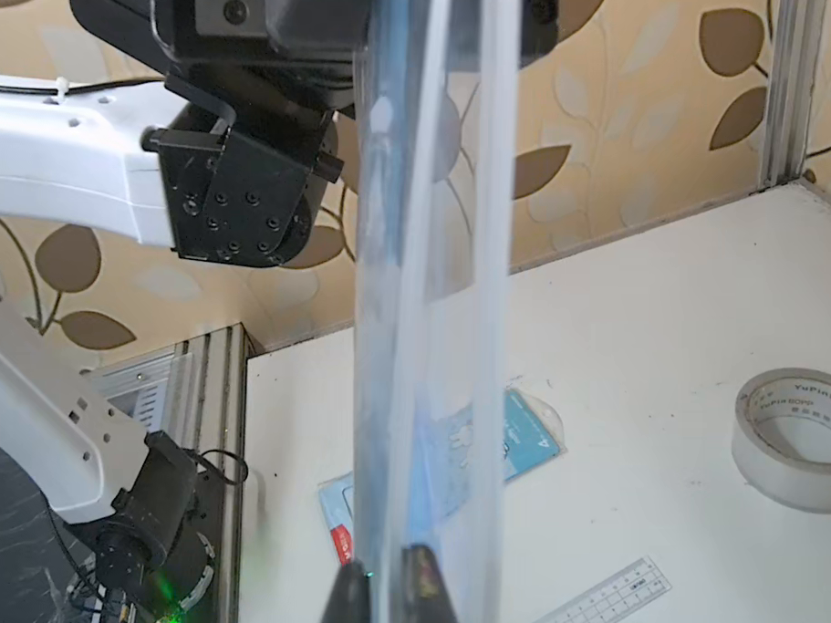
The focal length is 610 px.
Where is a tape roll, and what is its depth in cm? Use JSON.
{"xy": [804, 419], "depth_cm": 49.5}
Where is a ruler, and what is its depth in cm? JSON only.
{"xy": [633, 586], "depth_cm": 45.0}
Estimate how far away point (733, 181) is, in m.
0.82
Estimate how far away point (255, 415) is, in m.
0.69
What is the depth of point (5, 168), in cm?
27.5
